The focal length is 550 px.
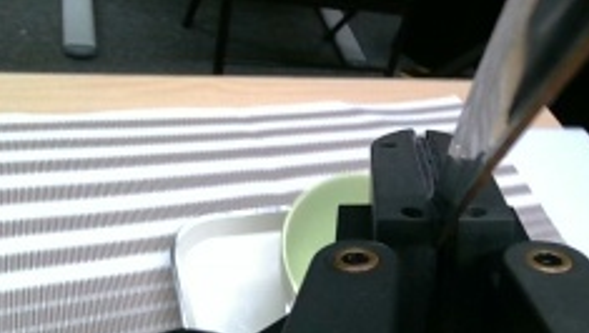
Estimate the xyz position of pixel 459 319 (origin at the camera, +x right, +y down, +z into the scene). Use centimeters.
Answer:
(2.6, 2.4, 8.2)

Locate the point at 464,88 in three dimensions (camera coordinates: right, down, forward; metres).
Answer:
(0.183, -0.083, 0.565)

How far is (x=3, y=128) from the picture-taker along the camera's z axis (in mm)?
382

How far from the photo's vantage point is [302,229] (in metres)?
0.304

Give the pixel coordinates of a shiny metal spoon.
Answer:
(555, 6)

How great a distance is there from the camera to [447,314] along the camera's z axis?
0.084 metres

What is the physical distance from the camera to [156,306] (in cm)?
31.3

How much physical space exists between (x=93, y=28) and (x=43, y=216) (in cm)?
123.2

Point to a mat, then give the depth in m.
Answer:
(28, 216), 0.335 m

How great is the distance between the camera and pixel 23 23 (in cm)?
141.3

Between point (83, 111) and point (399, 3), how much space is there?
89.1cm

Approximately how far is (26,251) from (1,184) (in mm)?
50

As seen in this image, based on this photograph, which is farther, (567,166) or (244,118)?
(567,166)

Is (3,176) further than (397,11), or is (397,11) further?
(397,11)

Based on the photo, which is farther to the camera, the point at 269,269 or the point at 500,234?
the point at 269,269

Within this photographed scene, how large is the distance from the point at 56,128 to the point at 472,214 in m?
0.360

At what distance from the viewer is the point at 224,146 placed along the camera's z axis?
1.341 ft

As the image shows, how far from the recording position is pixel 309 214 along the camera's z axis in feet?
1.012

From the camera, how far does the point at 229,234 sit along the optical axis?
13.78 inches
